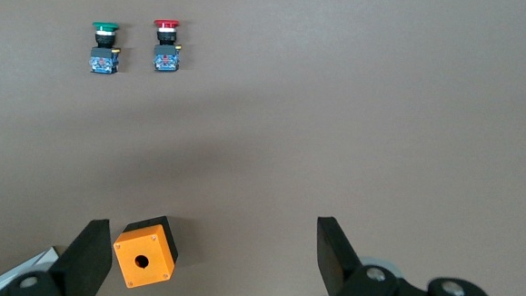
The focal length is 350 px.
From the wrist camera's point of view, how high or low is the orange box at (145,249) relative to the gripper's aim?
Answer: down 218 mm
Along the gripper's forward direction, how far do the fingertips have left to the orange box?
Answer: 355 mm
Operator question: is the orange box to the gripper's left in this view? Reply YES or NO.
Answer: YES
